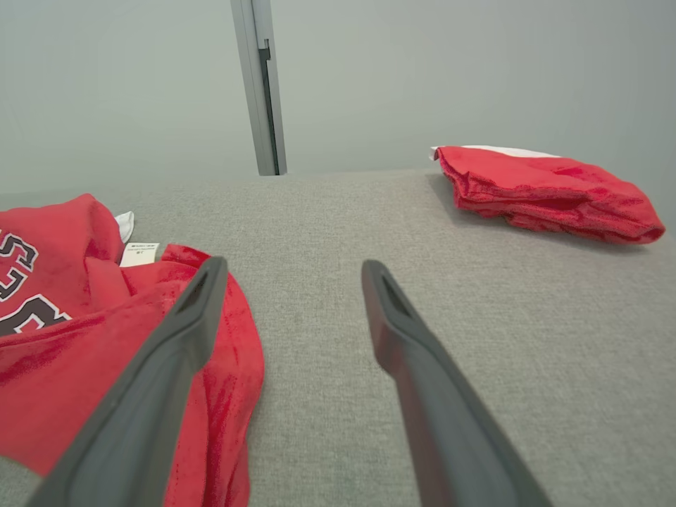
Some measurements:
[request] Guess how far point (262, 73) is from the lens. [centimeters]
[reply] approx. 63.1 centimeters
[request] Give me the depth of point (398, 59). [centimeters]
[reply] approx. 61.3 centimeters
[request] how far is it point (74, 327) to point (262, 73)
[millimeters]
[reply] approx. 597 millimeters
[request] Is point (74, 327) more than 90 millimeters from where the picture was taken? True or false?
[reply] true
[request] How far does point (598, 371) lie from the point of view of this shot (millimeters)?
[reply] approx. 201 millimeters
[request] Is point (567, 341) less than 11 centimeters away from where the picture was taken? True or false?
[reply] false
